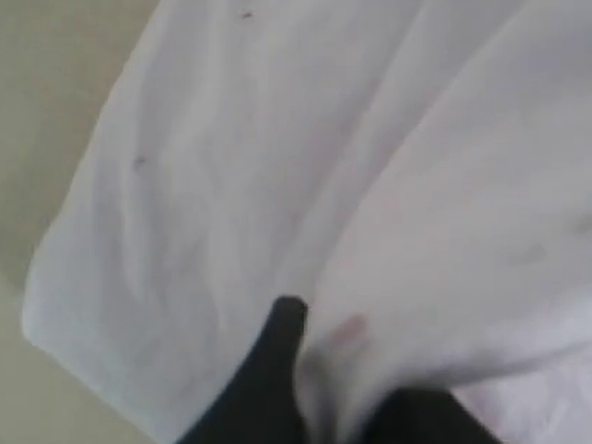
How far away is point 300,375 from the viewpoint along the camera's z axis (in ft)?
0.298

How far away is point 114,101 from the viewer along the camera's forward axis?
272mm

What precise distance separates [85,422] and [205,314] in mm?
70

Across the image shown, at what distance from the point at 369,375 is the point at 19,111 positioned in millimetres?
252

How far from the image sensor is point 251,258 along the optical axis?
238 millimetres

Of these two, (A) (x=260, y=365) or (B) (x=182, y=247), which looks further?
(B) (x=182, y=247)

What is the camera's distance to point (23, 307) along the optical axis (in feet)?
0.933

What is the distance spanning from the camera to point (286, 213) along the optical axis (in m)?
0.236

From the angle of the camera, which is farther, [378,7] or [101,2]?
[101,2]

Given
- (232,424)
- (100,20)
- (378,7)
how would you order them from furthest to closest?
(100,20), (378,7), (232,424)

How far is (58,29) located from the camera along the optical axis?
0.958 ft

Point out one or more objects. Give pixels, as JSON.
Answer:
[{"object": "cloth", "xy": [477, 135]}]

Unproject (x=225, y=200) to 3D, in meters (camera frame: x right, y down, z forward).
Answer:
(-0.025, -0.008, 0.245)

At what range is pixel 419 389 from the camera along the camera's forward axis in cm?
8.8

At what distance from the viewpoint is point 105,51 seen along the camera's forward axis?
28.1cm

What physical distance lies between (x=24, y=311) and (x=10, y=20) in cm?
12.5

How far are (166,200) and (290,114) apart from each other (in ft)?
0.182

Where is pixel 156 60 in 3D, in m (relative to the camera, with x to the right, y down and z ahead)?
(-0.052, -0.061, 0.262)
